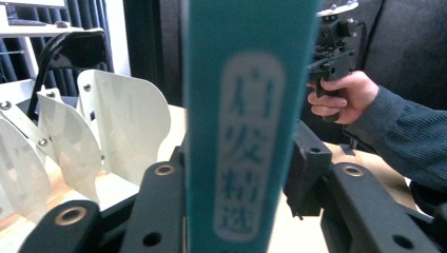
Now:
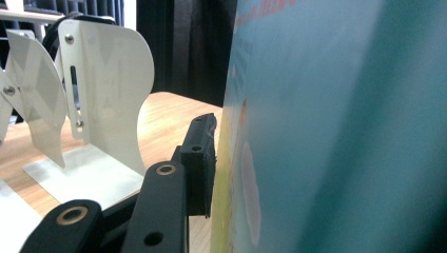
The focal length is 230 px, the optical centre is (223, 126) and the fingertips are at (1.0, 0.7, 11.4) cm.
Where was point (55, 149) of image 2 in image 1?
[89, 188]
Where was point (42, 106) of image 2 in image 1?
[71, 150]
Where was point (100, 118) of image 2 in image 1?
[118, 150]
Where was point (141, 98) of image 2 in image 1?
[158, 131]
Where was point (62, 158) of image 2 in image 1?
[97, 195]
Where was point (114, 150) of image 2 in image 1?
[135, 177]
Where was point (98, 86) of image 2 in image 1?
[113, 121]
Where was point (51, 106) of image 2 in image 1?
[79, 149]
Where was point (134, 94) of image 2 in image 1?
[147, 125]
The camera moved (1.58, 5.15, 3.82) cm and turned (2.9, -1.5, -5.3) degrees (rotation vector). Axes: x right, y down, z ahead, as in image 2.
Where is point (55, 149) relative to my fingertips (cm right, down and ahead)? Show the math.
In image 1: (89, 188)
Lens distortion: small
Without the rotation = (89, 188) rotated by (-2.9, 1.5, 5.3) degrees = (90, 187)
Shift in y = 187 - 149 = 38 px
Pixels from centre = 187 - 126 = 61 px
Depth = (focal length * move down - pixels from centre * move ahead) / shift = (230 * 5.15 - 61 * 3.82) / 38 = (1184.5 - 233.02) / 38 = 951.48 / 38 = 25.0 cm
Right of the camera ~ -18.6 cm
Down from the camera ~ 2.4 cm
Offset = (right, down, depth) - fingertips = (-18.6, 2.4, 25.0) - (1.0, 0.7, 11.4) = (-19.6, 1.7, 13.6) cm
Between the fingers? no
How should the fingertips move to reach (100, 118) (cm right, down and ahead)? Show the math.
In image 1: (118, 150)
Lens distortion: small
Without the rotation = (118, 150) rotated by (-2.9, 1.5, 5.3) degrees = (122, 152)
Shift in y = 152 - 118 = 34 px
Pixels from centre = 152 - 126 = 26 px
Depth = (focal length * move down - pixels from centre * move ahead) / shift = (230 * 5.15 - 26 * 3.82) / 34 = (1184.5 - 99.32) / 34 = 1085.18 / 34 = 31.9 cm
Right of the camera = (x - centre x) * depth / focal length = (100 - 223) * 31.9 / 230 = -17.1 cm
Down from the camera = (y - centre y) * depth / focal length = (118 - 126) * 31.9 / 230 = -1.1 cm
Offset = (right, down, depth) - fingertips = (-17.1, -1.1, 31.9) - (1.0, 0.7, 11.4) = (-18.1, -1.8, 20.5) cm
Between the fingers? no
